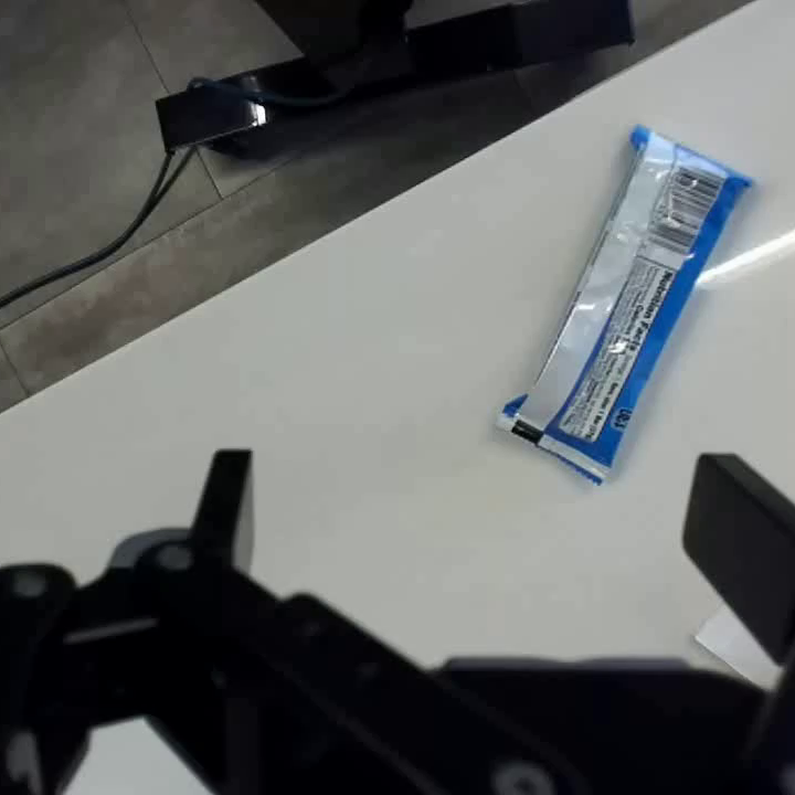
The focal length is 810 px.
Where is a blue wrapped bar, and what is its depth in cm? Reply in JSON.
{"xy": [619, 309], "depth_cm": 35.4}
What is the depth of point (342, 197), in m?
1.381
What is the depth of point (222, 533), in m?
0.126
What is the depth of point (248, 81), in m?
1.318
